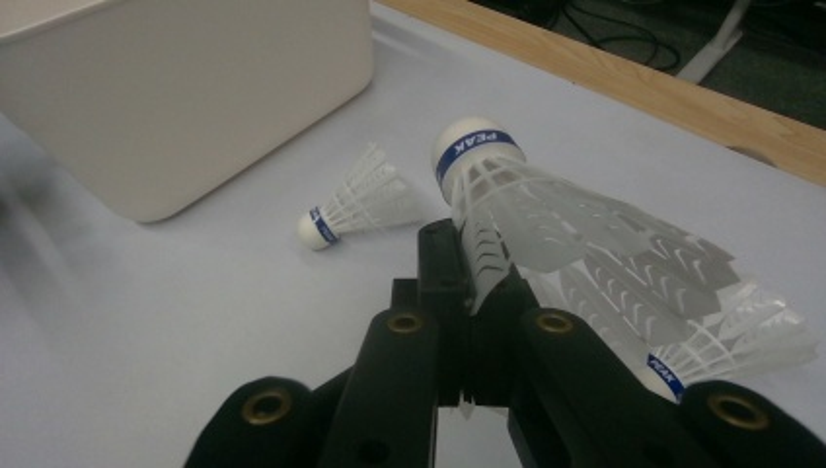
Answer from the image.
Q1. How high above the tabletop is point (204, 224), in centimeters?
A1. 0.0 centimetres

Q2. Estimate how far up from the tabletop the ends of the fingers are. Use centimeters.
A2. 14.6 centimetres

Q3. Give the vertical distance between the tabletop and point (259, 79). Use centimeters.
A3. 7.2 centimetres

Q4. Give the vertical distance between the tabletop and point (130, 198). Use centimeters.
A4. 3.8 centimetres

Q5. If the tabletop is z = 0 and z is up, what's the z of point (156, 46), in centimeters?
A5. 12.0 centimetres

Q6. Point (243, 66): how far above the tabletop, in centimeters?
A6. 8.6 centimetres

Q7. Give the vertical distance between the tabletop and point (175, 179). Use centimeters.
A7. 3.5 centimetres

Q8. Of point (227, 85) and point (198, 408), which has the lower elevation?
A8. point (198, 408)

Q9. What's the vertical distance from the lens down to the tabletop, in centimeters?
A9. 24.2 centimetres

